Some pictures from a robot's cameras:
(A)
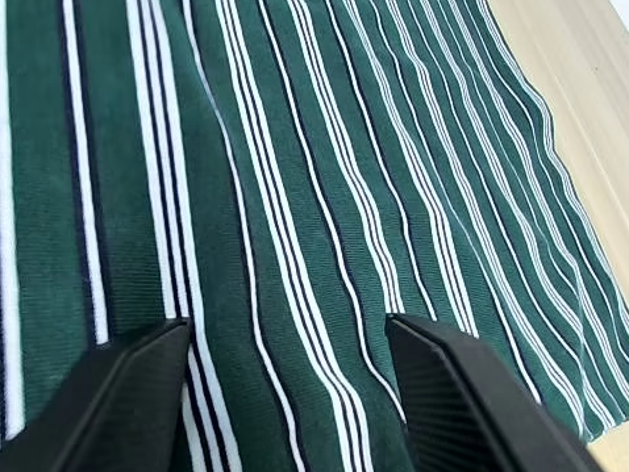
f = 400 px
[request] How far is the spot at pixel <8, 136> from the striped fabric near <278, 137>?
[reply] Close to 3.2 inches.
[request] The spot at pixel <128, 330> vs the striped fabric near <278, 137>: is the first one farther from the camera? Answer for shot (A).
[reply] No
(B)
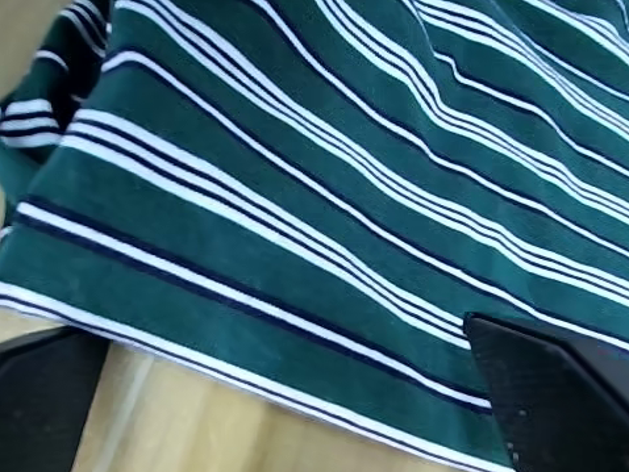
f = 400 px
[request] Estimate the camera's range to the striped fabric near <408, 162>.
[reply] It's roughly 5.4 inches from the lens.
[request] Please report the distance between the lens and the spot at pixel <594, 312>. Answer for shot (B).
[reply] Maybe 6.0 inches.
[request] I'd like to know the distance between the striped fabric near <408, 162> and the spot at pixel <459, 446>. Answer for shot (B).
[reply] Close to 3.6 inches.
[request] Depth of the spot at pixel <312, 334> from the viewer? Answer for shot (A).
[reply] Estimated at 4.6 inches.
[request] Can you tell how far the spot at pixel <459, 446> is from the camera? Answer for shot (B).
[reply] That's 4.5 inches.
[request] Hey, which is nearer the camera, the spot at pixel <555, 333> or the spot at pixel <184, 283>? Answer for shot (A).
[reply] the spot at pixel <184, 283>
